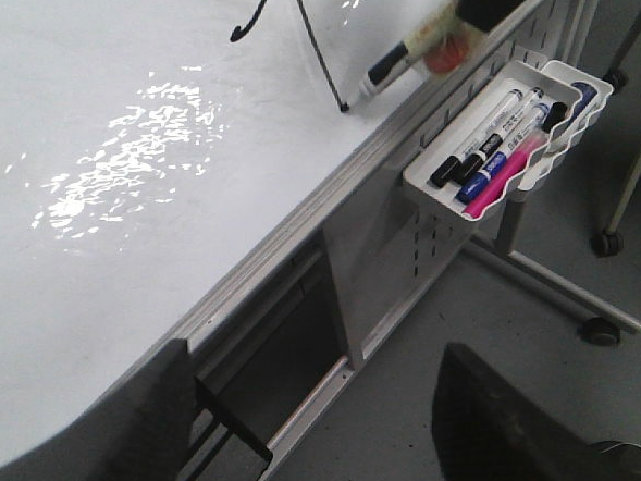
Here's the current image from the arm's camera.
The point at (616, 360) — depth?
42.4 in.
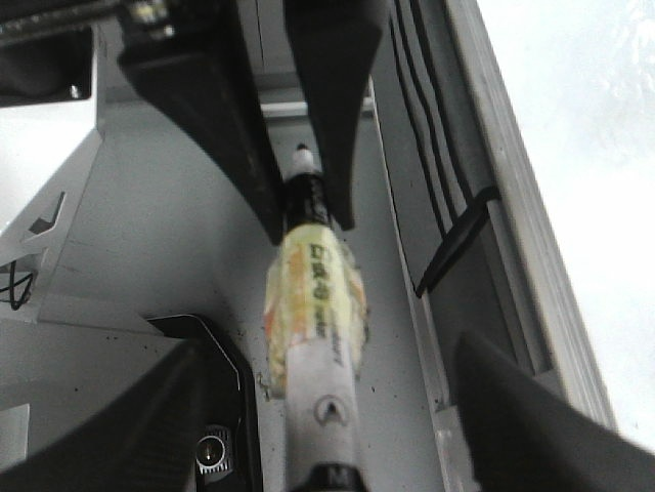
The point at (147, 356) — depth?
28.4 in.
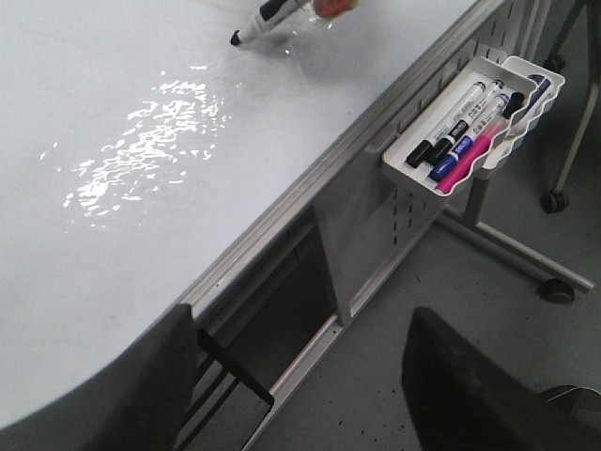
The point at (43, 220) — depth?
10.0 in.
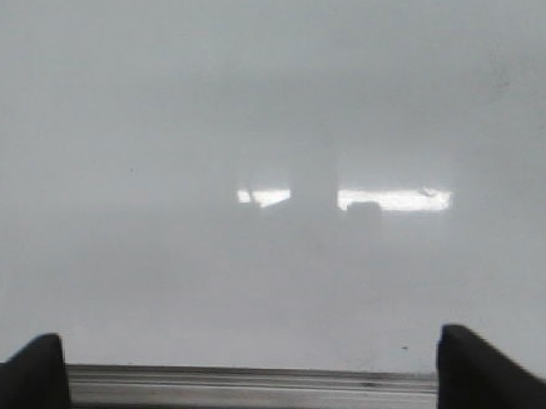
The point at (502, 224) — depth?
10.4 in.
